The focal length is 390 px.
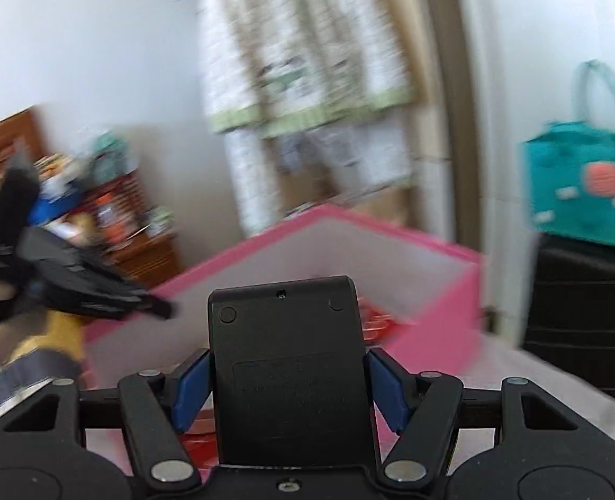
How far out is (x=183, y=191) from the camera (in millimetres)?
1516

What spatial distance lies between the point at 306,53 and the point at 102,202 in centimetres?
75.2

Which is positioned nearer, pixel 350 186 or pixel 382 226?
pixel 382 226

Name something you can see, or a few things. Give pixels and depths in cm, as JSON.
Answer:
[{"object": "flat black slab", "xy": [290, 367], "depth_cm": 11.8}]

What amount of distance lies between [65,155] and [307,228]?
3.778 ft

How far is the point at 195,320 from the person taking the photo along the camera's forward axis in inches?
14.78

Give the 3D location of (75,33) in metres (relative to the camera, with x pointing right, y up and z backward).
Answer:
(-0.803, 0.783, -1.069)

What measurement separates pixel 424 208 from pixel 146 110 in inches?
42.01

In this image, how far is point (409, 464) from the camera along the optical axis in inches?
2.27

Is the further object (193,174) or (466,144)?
(193,174)

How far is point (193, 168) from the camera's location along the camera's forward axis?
1.509m

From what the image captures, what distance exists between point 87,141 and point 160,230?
17.28 inches

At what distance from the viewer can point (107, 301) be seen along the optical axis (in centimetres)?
26.2

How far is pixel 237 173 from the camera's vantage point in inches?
42.03

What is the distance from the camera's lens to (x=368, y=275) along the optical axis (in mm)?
409

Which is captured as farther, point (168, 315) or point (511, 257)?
point (511, 257)

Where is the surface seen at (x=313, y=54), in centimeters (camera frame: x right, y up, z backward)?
(1.9, 50.4, -93.5)

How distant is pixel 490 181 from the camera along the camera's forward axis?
3.156 ft
